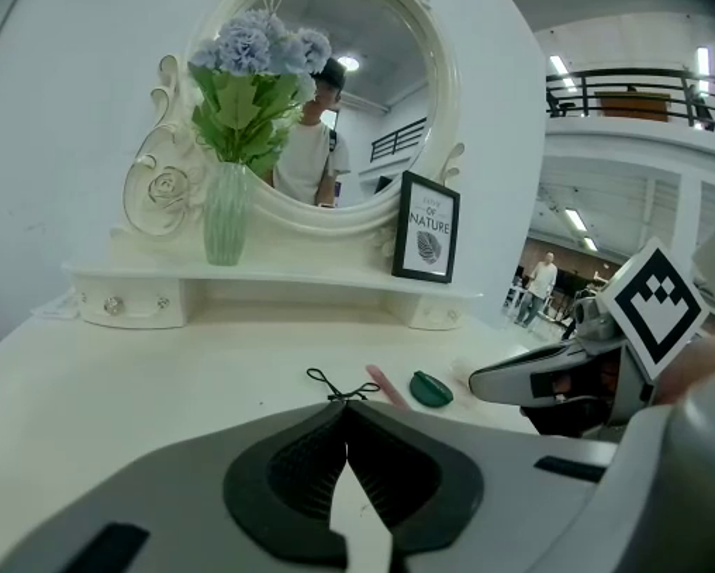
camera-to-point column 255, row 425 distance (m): 0.072
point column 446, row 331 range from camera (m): 0.437
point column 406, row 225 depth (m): 0.394
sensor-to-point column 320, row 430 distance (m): 0.075
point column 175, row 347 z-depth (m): 0.199
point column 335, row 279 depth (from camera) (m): 0.306
